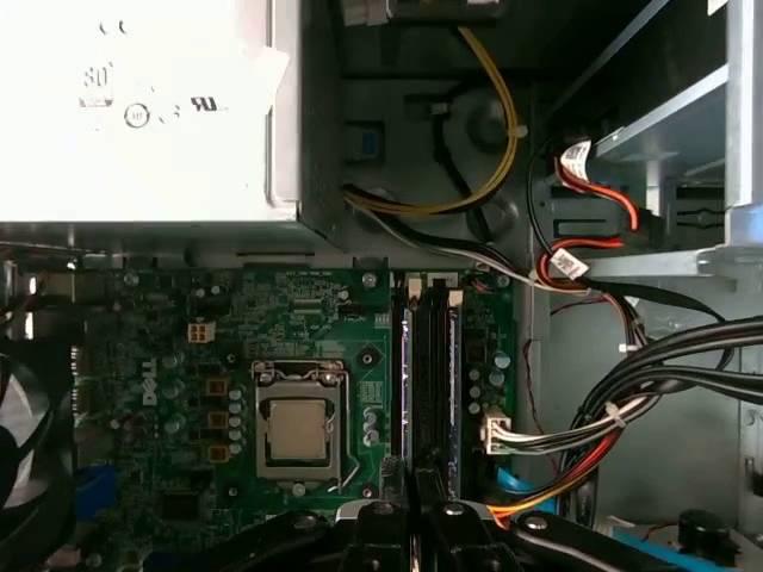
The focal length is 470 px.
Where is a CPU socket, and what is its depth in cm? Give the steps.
Location: (298, 392)
Edge pixels: (299, 360), (299, 482)
Apparent size = 482 - 360 = 122 px
True size ≈ 6.6 cm
Distance from the camera = focal length * true size / apparent size = 470 * 6.6 / 122 = 25.4 cm
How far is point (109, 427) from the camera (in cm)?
26.1
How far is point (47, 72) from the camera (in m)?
0.117
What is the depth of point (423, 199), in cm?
26.8
